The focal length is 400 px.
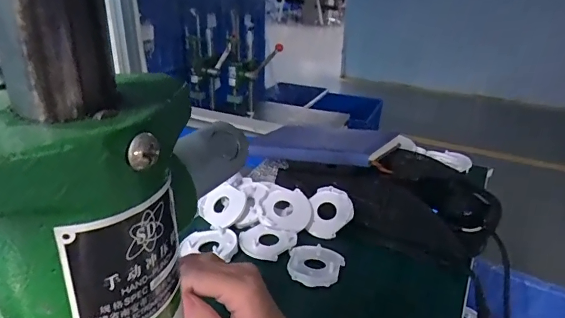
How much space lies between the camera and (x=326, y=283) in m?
0.439

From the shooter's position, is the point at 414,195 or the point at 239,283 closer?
the point at 239,283

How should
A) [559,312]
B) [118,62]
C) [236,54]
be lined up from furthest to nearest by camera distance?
[236,54] > [118,62] > [559,312]

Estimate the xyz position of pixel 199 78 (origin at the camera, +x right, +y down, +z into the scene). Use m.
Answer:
(-0.323, -0.315, 1.569)

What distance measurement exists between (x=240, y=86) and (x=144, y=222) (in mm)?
1492

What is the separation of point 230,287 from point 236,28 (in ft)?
4.319

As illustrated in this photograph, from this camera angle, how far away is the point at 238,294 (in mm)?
256

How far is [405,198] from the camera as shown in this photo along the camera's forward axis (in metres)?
0.538

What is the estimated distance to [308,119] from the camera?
78.18 inches

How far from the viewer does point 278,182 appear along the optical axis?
60.1 centimetres

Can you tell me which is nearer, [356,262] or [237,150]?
[237,150]

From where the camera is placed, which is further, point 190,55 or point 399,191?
point 190,55

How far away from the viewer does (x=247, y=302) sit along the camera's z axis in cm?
25.5

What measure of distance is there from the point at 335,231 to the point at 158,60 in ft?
4.182

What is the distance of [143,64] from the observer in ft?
3.395

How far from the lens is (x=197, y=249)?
485 mm

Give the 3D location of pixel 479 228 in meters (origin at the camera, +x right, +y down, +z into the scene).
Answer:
(0.264, 0.093, 0.540)

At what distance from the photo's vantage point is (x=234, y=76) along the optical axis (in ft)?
4.977

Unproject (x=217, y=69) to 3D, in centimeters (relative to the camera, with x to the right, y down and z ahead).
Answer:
(-24.9, -34.6, 155.2)

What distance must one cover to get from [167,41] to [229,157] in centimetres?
149.4

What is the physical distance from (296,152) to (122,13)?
2.131ft

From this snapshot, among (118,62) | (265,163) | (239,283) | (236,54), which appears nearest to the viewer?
(239,283)

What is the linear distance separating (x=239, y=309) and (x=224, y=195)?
30.0 cm
